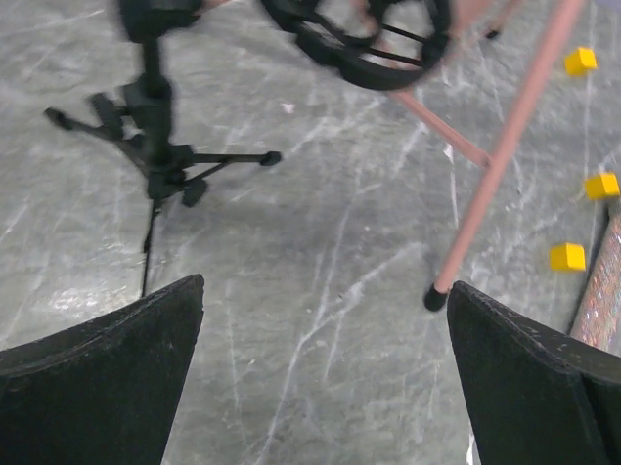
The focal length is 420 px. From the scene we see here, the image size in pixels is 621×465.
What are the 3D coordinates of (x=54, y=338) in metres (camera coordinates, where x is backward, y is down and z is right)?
(-0.095, 0.023, -0.055)

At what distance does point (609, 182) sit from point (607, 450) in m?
0.529

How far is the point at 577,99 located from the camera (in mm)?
528

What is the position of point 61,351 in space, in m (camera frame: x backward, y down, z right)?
(-0.084, 0.023, -0.048)

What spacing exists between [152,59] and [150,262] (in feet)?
0.651

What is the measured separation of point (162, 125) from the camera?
0.713ft

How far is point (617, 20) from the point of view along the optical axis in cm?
59.7

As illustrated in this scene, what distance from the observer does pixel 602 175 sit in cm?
47.4

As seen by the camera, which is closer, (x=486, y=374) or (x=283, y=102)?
(x=486, y=374)

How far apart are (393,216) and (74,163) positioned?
0.274 metres

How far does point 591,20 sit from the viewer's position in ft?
1.895

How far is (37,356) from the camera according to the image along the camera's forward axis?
8.2cm

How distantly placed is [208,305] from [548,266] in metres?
0.361

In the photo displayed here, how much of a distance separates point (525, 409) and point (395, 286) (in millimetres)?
310

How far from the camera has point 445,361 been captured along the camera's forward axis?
1.264ft

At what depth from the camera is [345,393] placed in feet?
1.159

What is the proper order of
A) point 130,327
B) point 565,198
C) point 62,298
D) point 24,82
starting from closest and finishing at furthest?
point 130,327 < point 62,298 < point 24,82 < point 565,198

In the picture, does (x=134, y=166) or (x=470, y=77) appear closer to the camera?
(x=134, y=166)

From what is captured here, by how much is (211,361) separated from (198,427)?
4.7 centimetres

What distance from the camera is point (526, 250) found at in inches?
17.48

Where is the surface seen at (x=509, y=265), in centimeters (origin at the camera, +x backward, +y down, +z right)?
(-43.3, 3.5, 21.2)

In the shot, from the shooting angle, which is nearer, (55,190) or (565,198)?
(55,190)

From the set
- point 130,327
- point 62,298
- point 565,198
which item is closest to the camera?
point 130,327
